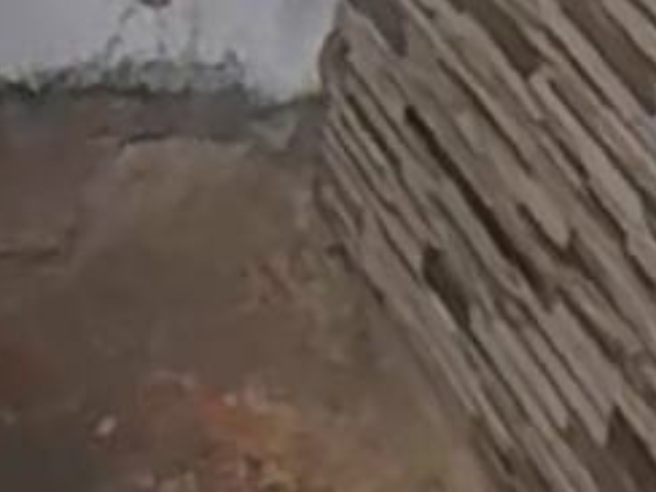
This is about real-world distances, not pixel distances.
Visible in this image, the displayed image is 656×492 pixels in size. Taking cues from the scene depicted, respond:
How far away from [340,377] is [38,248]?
0.207 meters

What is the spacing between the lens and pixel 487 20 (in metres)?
1.024

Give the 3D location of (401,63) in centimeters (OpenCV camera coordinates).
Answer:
(4.0, -10.1, 111.6)

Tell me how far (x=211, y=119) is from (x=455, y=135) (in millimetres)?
198

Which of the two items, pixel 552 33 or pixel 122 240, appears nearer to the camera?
pixel 552 33

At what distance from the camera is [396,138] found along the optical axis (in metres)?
1.178

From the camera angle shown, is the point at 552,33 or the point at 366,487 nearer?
the point at 552,33

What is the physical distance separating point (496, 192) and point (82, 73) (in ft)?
0.872

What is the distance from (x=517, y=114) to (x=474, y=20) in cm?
5.7

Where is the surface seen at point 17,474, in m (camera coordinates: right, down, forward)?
(-0.190, 0.141, 1.207)

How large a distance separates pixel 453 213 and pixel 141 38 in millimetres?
208

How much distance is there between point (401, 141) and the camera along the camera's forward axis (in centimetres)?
117.1

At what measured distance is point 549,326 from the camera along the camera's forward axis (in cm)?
101.9

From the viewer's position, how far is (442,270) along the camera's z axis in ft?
3.675

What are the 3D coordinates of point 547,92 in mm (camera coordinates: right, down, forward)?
(106, -74, 988)

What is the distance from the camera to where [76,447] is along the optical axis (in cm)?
120.7

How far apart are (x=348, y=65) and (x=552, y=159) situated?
0.758ft

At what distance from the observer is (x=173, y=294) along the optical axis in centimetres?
129.2

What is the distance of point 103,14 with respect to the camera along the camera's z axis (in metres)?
1.133

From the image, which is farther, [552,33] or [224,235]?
[224,235]

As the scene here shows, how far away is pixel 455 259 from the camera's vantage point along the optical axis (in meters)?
1.106
